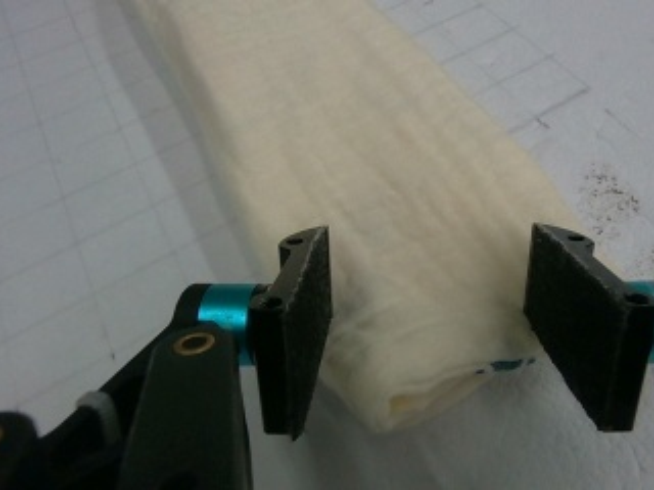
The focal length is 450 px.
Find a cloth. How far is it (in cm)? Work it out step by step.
Position in the image: (352, 143)
Edges: (247, 227), (472, 102)
Size in pixels = √((472 − 247)² + (227 − 102)²) = 257 px
True size ≈ 7.7 cm
Distance = focal length × true size ÷ size in pixels = 450 × 7.7 ÷ 257 = 13.5 cm
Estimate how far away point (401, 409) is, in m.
0.096
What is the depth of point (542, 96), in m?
0.149
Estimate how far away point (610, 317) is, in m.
0.067
